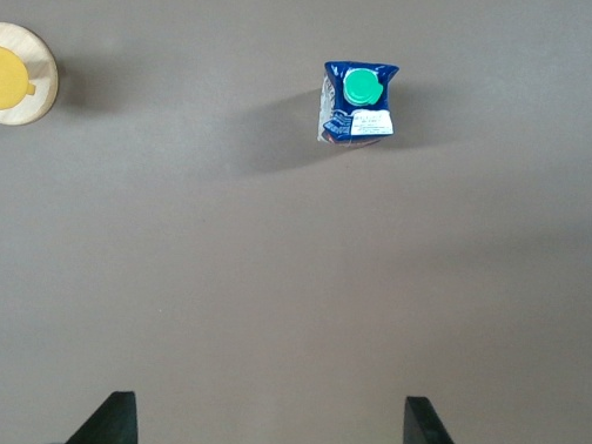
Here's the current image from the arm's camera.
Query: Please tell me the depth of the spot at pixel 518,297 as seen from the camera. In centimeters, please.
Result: Looks like 64.3 cm.
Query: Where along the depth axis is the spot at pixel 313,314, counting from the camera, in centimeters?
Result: Roughly 66.5 cm from the viewpoint.
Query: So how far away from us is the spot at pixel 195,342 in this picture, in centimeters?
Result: Estimated at 68.2 cm.
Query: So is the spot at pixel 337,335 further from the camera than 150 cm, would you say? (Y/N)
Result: N
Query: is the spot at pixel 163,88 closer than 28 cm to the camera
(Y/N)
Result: N
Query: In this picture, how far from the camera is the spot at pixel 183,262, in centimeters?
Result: Its depth is about 66.4 cm.
